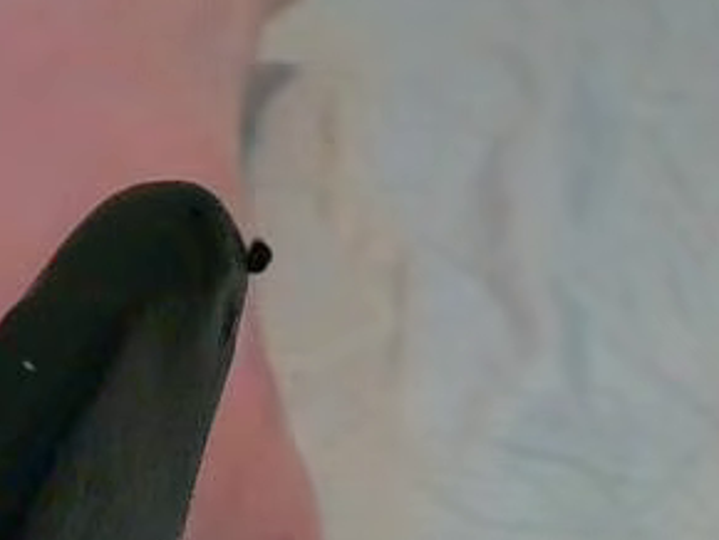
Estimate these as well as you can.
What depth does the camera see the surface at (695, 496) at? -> That's 0.336 meters.
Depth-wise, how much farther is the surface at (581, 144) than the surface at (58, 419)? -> Close to 0.477 meters.
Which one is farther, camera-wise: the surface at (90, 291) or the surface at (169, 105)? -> Looks like the surface at (169, 105).
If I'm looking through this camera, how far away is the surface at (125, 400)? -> 0.076 meters or so.
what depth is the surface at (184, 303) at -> The camera is 0.089 meters from the surface at (184, 303).
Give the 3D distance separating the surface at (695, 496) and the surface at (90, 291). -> Estimated: 0.297 meters.
